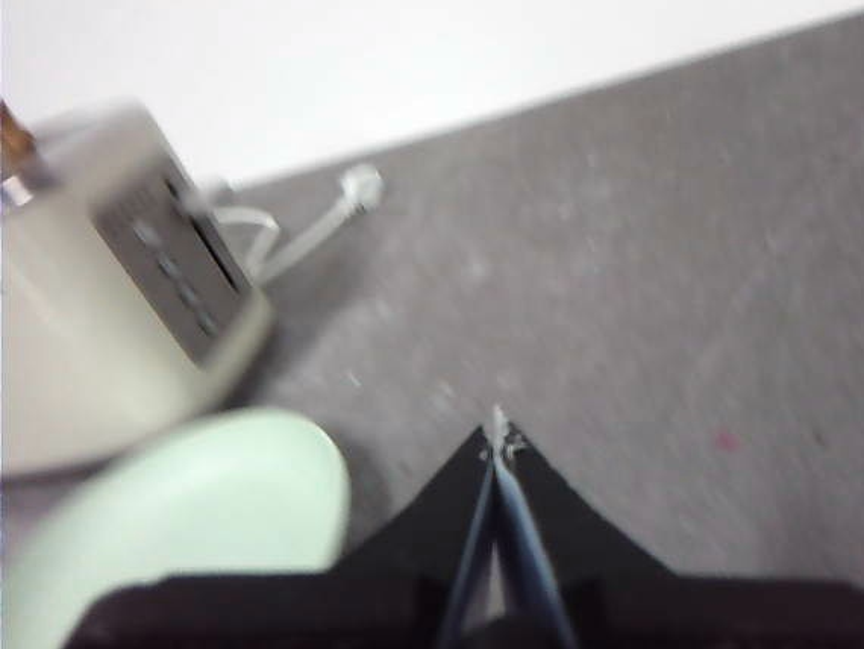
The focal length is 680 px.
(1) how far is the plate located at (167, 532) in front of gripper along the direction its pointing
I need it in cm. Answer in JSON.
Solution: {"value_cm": 18.6}
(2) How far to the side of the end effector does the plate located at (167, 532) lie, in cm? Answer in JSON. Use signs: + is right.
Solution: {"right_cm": -17.7}
